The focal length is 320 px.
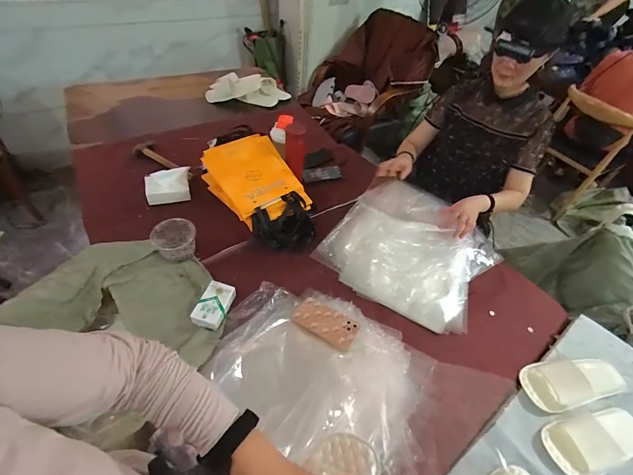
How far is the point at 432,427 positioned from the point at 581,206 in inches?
75.33

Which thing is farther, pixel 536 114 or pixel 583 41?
pixel 583 41

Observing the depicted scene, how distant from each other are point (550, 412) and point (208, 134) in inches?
51.44

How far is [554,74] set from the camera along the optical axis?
195.5cm

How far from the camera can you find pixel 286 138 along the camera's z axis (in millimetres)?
1023

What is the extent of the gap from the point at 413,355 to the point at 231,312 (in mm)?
441

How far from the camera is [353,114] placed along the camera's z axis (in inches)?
69.87

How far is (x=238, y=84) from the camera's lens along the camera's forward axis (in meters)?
1.49

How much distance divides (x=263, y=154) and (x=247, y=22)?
5.378 feet

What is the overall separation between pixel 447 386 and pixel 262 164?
75.5 cm

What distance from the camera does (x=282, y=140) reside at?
42.10 inches

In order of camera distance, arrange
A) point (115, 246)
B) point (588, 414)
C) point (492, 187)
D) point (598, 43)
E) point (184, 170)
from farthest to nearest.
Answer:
point (598, 43) > point (492, 187) > point (184, 170) > point (115, 246) > point (588, 414)

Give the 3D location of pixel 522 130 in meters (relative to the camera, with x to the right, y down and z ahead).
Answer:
(0.659, -0.340, 1.009)

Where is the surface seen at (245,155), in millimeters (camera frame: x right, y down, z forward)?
(-221, -255, 983)

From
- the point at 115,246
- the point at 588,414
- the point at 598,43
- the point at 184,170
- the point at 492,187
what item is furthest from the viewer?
the point at 598,43

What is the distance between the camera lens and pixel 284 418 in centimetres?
61.2

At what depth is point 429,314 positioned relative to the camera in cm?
82.1

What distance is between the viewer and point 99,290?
2.706 feet

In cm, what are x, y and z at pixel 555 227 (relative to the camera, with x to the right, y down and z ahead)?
(145.5, -5.8, 192.6)

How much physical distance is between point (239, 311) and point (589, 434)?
0.79m

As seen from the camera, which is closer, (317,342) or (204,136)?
(317,342)

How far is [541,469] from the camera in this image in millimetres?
613

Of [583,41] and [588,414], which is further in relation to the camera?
[583,41]
